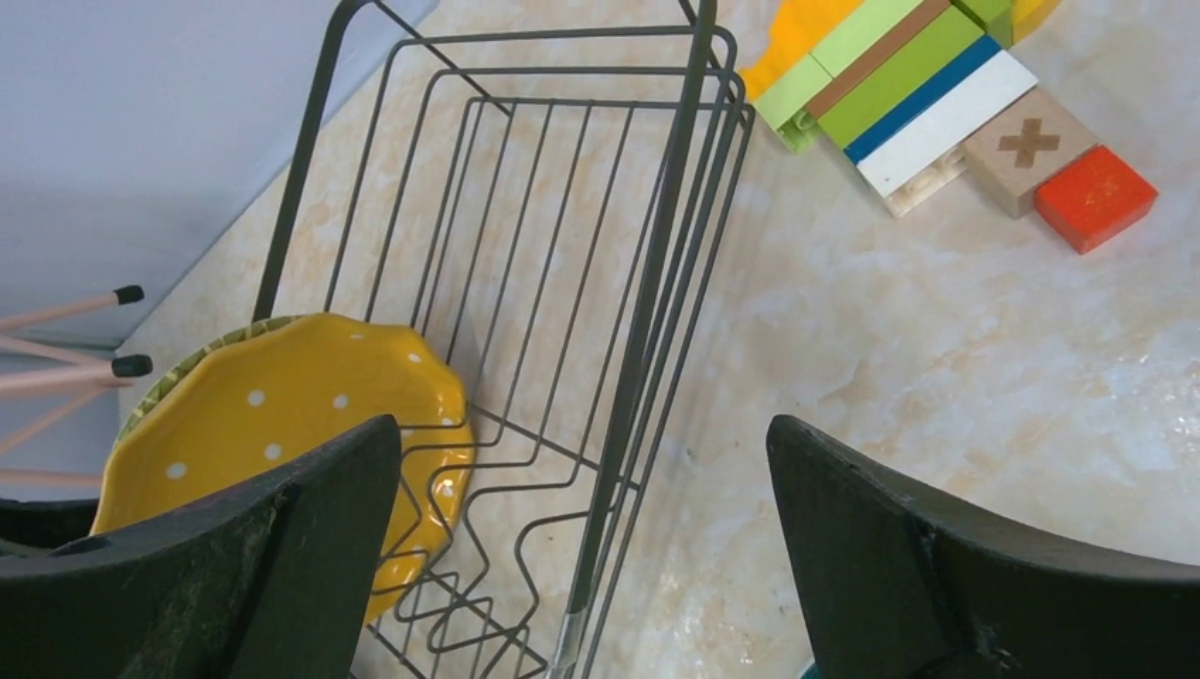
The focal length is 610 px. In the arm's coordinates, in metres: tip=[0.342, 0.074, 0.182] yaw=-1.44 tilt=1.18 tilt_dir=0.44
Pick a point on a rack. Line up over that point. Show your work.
Rack: pixel (527, 241)
Going straight down, the gripper lands at: (803, 449)
Error right in the image ≈ -0.167 m
Error up in the image ≈ 0.136 m
Image right, in the arm's axes = (cos(yaw), sin(yaw)) = (cos(-1.44), sin(-1.44)) = (0.130, -0.991)
Image up, in the arm's axes = (-sin(yaw), cos(yaw)) = (0.991, 0.130)
Move = error right × image right + error up × image up = -0.167 × (0.130, -0.991) + 0.136 × (0.991, 0.130) = (0.113, 0.183) m
New position = tip + move = (0.342, 0.074) + (0.113, 0.183) = (0.455, 0.257) m
Distance to move = √(0.113² + 0.183²) = 0.215 m
Lined up before the move (within 0.02 m)? 0.215 ≥ 0.02, so no
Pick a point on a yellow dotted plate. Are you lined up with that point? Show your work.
Yellow dotted plate: pixel (293, 378)
Going straight down, the gripper lands at: (803, 449)
Error right in the image ≈ -0.205 m
Error up in the image ≈ 0.034 m
Image right, in the arm's axes = (cos(yaw), sin(yaw)) = (cos(-1.44), sin(-1.44)) = (0.130, -0.991)
Image up, in the arm's axes = (-sin(yaw), cos(yaw)) = (0.991, 0.130)
Move = error right × image right + error up × image up = -0.205 × (0.130, -0.991) + 0.034 × (0.991, 0.130) = (0.007, 0.208) m
New position = tip + move = (0.342, 0.074) + (0.007, 0.208) = (0.349, 0.282) m
Distance to move = √(0.007² + 0.208²) = 0.208 m
Lined up (within 0.02 m)? 0.208 ≥ 0.02, so no
